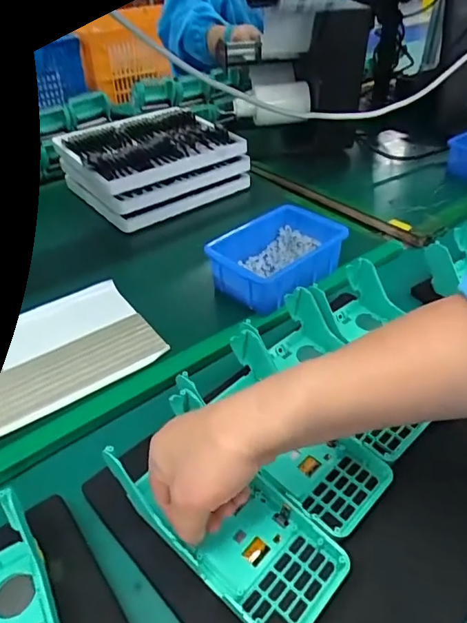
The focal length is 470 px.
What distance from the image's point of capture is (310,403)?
27.0cm

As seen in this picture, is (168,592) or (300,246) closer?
(168,592)

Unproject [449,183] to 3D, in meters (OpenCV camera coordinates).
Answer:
(0.323, -0.191, 0.697)

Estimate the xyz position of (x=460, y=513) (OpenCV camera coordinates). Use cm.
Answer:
(17.3, 15.3, 35.5)

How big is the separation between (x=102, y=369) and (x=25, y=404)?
0.07 meters

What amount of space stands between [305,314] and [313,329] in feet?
0.06

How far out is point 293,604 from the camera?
0.987ft

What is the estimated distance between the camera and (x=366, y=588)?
12.22 inches

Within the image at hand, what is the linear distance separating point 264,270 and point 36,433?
0.30m

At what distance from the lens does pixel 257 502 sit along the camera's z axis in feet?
1.14

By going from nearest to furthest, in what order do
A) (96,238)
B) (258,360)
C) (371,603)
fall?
(371,603), (258,360), (96,238)

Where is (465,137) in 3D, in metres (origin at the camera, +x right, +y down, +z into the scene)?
(0.374, -0.280, 0.751)

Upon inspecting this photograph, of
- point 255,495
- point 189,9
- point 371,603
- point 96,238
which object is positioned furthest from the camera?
point 189,9

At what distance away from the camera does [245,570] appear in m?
0.31

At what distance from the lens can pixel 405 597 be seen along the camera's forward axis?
31.3cm

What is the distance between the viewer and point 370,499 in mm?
343

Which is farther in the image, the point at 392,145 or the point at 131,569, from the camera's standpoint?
the point at 392,145

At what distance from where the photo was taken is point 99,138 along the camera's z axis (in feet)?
2.26

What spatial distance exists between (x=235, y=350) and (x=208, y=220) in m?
0.33

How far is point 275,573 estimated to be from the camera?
0.31 m

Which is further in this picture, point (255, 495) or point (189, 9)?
point (189, 9)

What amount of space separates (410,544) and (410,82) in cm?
92.9

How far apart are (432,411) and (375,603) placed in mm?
136
